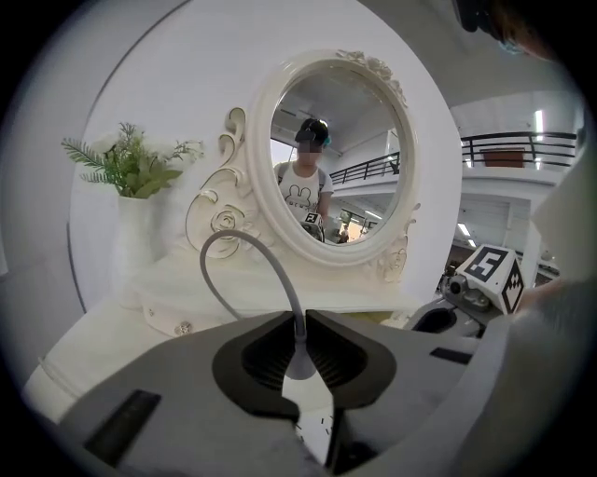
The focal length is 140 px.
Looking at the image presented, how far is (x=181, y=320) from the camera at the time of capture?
0.495 feet

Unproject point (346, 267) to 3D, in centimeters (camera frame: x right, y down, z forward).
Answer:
(13.0, 8.1, 37.0)

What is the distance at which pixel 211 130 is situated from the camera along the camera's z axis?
0.224 metres

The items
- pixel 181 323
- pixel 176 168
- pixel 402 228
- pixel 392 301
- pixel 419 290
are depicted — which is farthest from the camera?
pixel 419 290

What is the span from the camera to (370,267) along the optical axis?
0.409 m

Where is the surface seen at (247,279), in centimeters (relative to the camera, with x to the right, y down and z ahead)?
(-10.3, 8.4, 26.7)

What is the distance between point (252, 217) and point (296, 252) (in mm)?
122

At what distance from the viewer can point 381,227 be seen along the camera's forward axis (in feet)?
1.359

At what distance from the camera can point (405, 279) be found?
489 millimetres

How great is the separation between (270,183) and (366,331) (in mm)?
267

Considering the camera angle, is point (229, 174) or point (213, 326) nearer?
point (213, 326)

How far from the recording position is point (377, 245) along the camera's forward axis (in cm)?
39.0

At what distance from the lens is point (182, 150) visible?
0.200m

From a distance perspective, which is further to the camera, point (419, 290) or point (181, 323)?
point (419, 290)

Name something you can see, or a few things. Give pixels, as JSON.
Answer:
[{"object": "plug", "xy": [299, 364]}]

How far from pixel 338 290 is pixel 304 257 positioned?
124mm

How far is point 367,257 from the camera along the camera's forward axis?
1.247 ft

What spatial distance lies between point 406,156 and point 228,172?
1.893 ft
